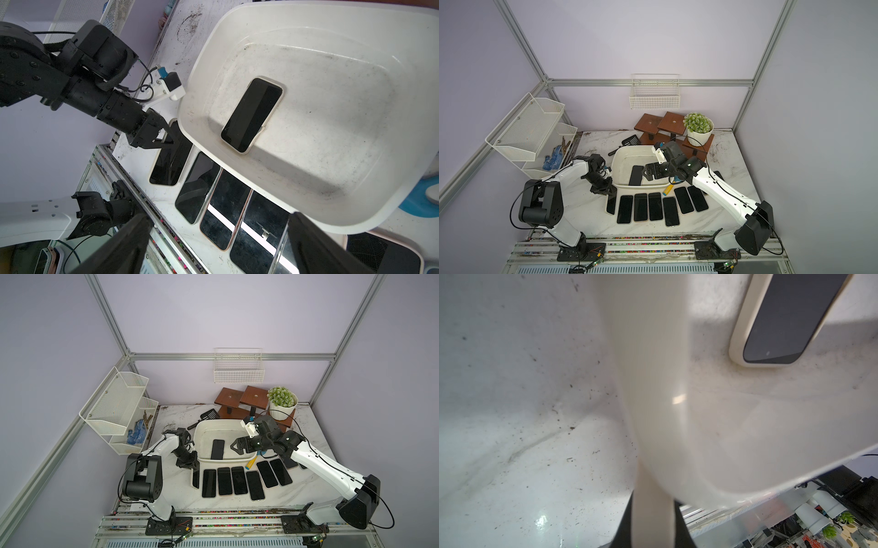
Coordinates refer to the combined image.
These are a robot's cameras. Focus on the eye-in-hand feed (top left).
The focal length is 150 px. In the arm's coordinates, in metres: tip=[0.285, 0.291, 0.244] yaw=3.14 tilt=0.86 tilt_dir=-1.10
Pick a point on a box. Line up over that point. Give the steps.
Box: at (201, 64)
Where the gripper would land: (265, 199)
Gap right in the image ≈ -0.120 m
Gap up in the image ≈ 0.258 m
Image right, in the arm's axes = (cos(yaw), sin(yaw)) = (cos(3.14), sin(3.14)) = (-1.000, 0.002)
Image up, in the arm's axes = (-sin(yaw), cos(yaw)) = (-0.002, -1.000)
Move = gap right × image right + gap up × image up = -0.120 × (-1.000, 0.002) + 0.258 × (-0.002, -1.000) = (0.119, -0.258) m
Target = tip + move = (0.285, 0.291) + (0.119, -0.258) = (0.404, 0.033) m
Length of the move = √(0.119² + (-0.258)²) = 0.284 m
Lined up already (within 0.02 m)? 0.284 ≥ 0.02, so no
